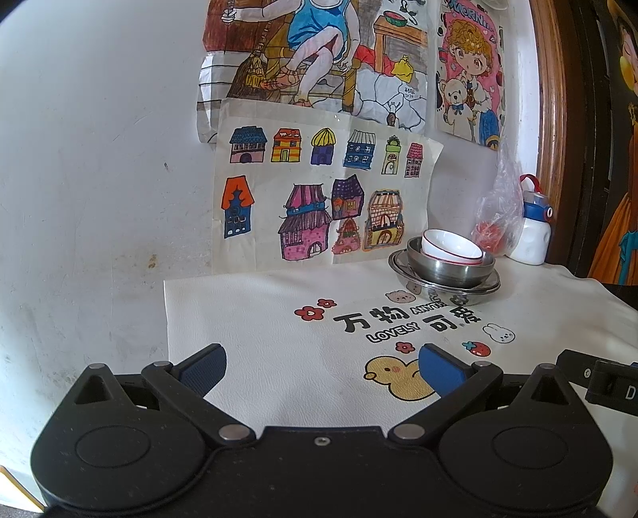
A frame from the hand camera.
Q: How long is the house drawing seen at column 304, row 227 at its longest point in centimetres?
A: 11.0cm.
